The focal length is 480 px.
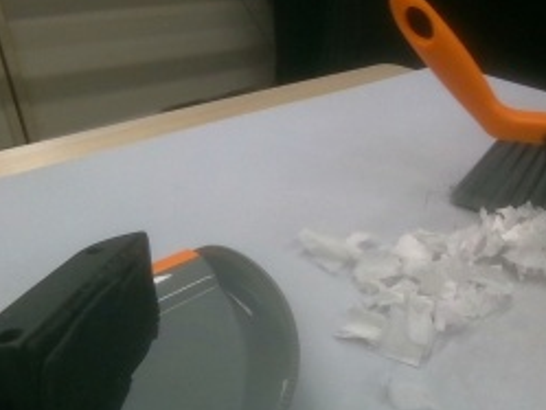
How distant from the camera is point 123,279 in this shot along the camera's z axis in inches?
3.24

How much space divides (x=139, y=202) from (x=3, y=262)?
0.091 metres

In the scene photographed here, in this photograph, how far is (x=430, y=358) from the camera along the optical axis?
0.719 ft

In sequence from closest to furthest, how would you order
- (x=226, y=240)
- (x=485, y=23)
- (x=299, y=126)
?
(x=226, y=240) → (x=299, y=126) → (x=485, y=23)

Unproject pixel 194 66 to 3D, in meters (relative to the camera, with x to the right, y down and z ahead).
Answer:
(-0.263, -0.468, 1.669)

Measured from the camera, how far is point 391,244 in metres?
0.300

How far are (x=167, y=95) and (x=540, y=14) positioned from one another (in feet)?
3.810

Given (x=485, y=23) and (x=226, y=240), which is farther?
(x=485, y=23)

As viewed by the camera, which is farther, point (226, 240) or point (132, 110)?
point (132, 110)

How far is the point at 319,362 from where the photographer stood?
22.0cm

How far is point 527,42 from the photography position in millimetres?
942

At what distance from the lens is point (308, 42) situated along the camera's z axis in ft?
5.314

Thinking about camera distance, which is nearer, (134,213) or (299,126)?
(134,213)

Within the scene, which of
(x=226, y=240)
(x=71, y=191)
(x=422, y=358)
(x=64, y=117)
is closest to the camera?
(x=422, y=358)

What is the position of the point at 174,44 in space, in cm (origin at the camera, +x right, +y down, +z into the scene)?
(-31.5, -51.9, 160.1)

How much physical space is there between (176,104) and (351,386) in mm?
1588

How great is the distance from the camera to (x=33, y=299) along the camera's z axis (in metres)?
0.071

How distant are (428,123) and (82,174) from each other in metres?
0.329

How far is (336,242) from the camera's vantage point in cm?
30.0

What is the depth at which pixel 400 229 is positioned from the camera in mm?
314

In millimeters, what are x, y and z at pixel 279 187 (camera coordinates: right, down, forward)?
(6, -13, 364)

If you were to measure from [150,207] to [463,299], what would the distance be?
0.214 metres

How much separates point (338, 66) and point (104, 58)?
0.721 meters
